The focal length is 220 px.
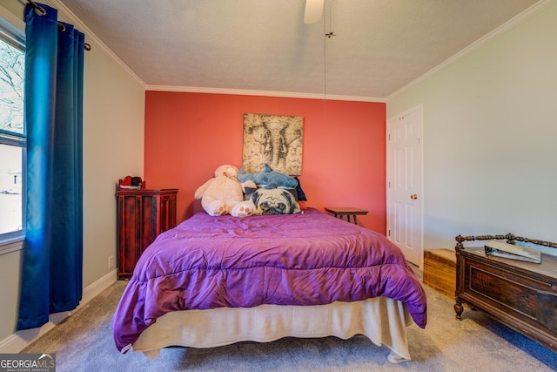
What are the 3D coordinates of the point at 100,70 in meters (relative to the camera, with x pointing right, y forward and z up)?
(-1.78, 2.16, 1.16)

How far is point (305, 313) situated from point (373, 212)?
260 cm

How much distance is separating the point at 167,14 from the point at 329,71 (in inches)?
68.8

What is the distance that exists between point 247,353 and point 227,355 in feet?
0.40

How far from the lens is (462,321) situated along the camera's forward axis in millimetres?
1721

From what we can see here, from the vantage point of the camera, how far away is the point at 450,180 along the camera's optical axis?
2400mm

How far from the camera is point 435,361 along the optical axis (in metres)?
1.30

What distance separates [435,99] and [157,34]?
3.08 m

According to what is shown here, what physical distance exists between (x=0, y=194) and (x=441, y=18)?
11.3ft

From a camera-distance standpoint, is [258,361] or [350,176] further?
[350,176]

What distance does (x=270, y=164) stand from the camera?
325 centimetres

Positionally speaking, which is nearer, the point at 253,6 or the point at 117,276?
the point at 253,6

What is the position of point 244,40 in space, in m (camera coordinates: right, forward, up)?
(-0.32, 2.06, 1.38)

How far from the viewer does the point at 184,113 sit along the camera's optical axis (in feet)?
10.3

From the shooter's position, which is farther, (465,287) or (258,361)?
(465,287)

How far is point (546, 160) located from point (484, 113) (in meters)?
0.65

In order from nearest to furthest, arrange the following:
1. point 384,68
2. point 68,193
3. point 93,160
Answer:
point 68,193 → point 93,160 → point 384,68

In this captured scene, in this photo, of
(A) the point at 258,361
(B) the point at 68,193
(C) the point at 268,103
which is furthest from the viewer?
(C) the point at 268,103

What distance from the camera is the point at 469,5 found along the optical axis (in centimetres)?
167

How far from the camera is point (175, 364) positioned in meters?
1.28

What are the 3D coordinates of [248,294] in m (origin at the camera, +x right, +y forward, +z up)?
(-0.17, 1.19, -0.59)

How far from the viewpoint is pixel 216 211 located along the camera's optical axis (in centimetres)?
239

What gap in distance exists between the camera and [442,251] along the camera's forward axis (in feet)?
7.40
